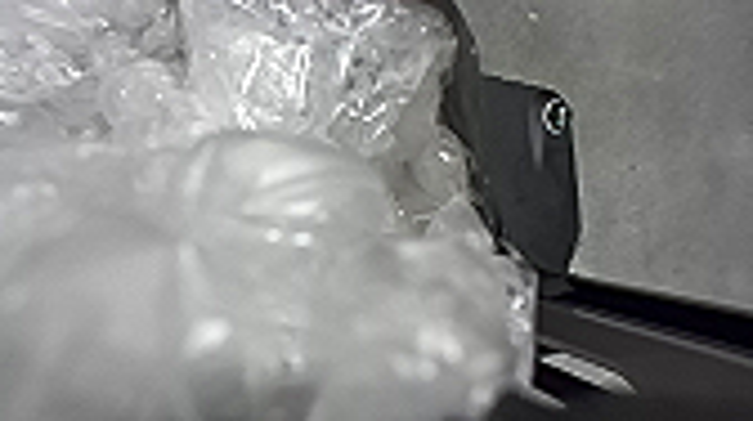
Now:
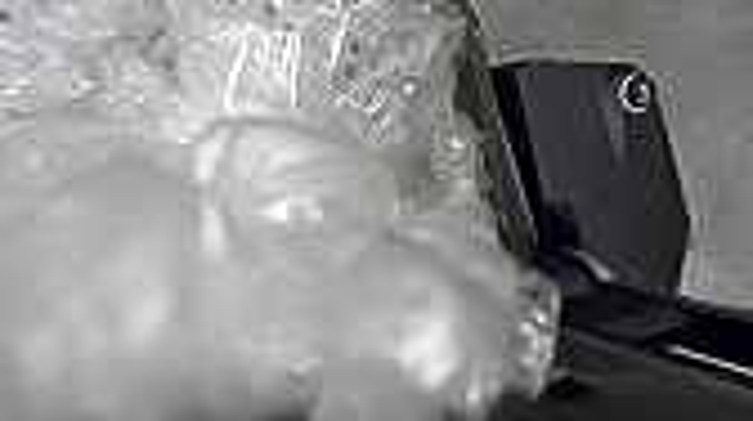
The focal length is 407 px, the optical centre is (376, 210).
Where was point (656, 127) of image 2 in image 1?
[566, 148]
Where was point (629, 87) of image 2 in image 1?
[553, 110]
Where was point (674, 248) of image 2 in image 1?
[566, 246]
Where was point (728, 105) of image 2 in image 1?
[620, 138]
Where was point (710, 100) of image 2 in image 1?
[607, 132]
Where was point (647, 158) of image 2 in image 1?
[557, 172]
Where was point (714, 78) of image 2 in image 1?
[613, 114]
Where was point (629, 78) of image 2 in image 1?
[551, 103]
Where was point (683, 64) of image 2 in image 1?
[592, 98]
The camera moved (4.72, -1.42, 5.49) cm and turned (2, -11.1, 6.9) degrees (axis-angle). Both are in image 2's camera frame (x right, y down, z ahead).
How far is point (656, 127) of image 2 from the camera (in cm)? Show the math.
Same point in image 1: (566, 148)
Lens distortion: small
Corrected for the turn = (566, 148) rotated by (-2, 11.1, -6.9) degrees = (662, 126)
Shift in x = 662 - 656 = 6 px, too small to triangulate
Depth: about 56.8 cm
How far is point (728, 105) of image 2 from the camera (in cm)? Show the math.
Same point in image 1: (620, 138)
Lens distortion: small
Corrected for the turn = (620, 138) rotated by (-2, 11.1, -6.9) degrees = (728, 105)
Shift in x = 728 - 728 = 0 px, too small to triangulate
Depth: about 102.2 cm
